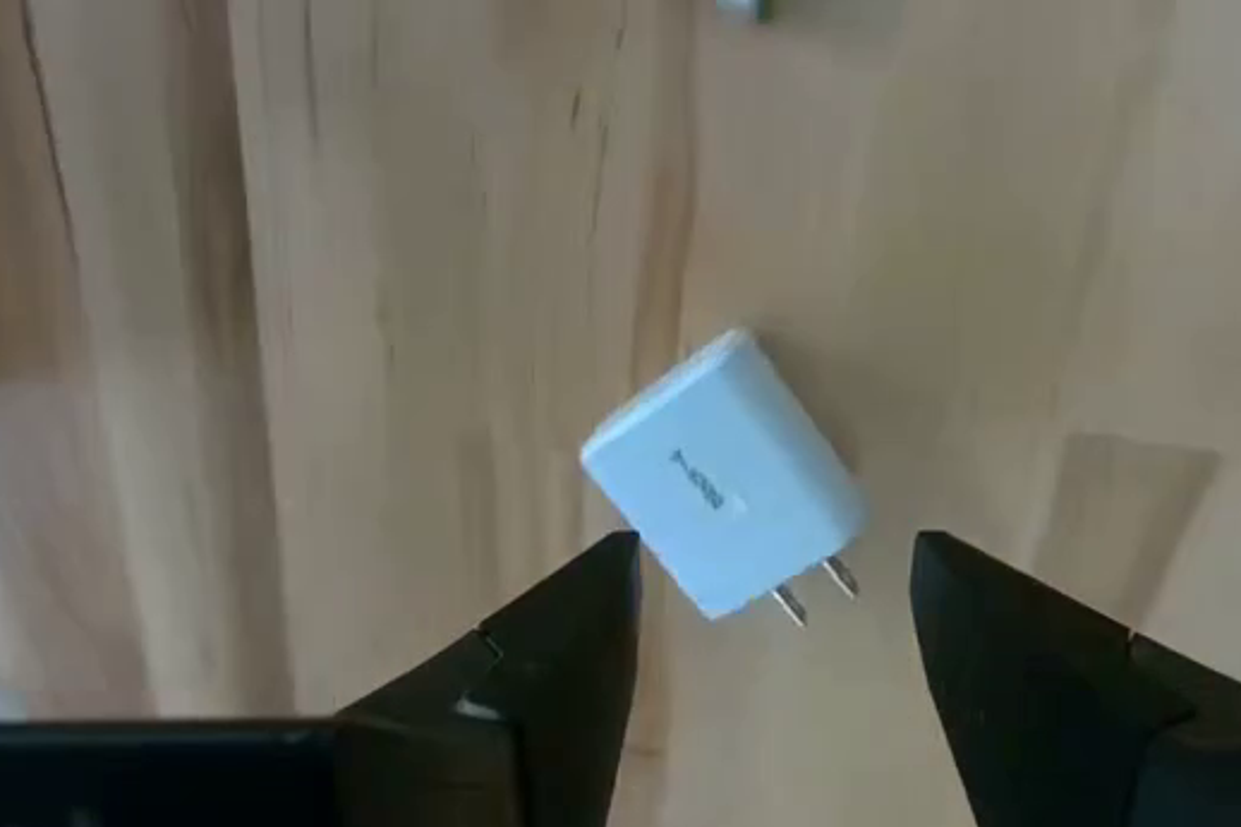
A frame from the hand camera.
**Would you mind estimating how wide the small white cube is? (in centimeters)**
4.1 cm

